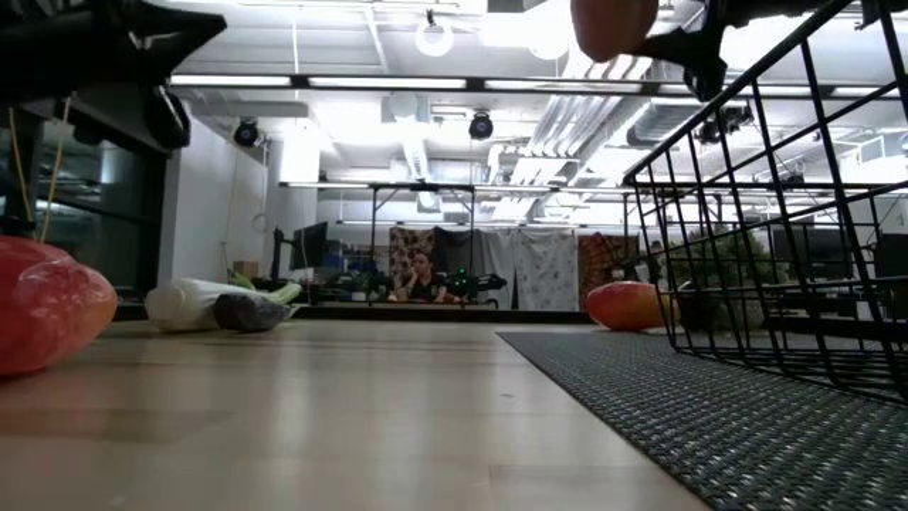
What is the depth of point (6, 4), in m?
0.383
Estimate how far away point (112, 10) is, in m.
0.382
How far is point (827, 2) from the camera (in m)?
0.389
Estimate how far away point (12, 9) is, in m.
0.388
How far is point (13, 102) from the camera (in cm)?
38.8
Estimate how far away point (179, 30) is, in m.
0.401
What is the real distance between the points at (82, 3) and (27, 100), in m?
0.095
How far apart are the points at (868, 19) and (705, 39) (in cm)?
12.6
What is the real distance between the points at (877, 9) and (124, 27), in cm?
63.0
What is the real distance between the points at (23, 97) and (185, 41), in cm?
13.5
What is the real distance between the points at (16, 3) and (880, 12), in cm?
72.5
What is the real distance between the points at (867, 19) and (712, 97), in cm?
12.6
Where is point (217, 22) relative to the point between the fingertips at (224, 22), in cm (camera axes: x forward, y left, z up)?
-0.8, 0.2, -0.4
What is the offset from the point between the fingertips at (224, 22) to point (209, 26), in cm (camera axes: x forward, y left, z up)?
-1.1, 0.9, -0.9
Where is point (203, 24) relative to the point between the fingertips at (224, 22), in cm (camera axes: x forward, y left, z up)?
-1.5, 1.2, -1.0
